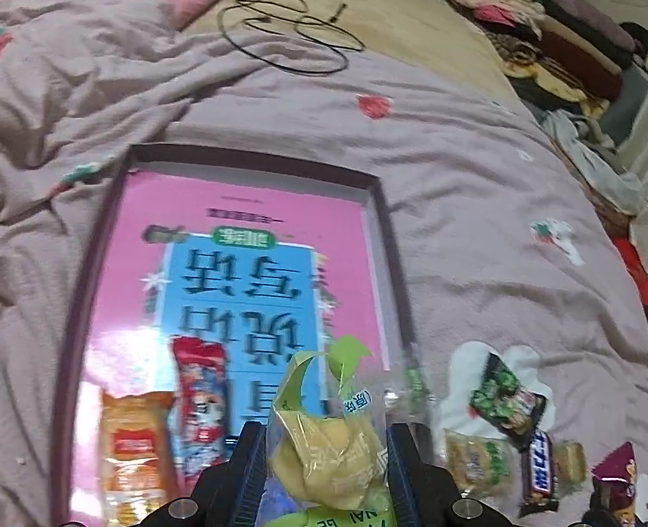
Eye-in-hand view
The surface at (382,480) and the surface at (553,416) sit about 11.6in from each other.
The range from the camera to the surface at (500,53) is 53.9in.
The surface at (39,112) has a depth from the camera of 10.9in.
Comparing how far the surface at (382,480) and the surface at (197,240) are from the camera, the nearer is the surface at (382,480).
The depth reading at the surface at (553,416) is 11.9in.
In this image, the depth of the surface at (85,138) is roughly 12.2in.
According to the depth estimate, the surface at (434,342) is 11.9in from the camera.
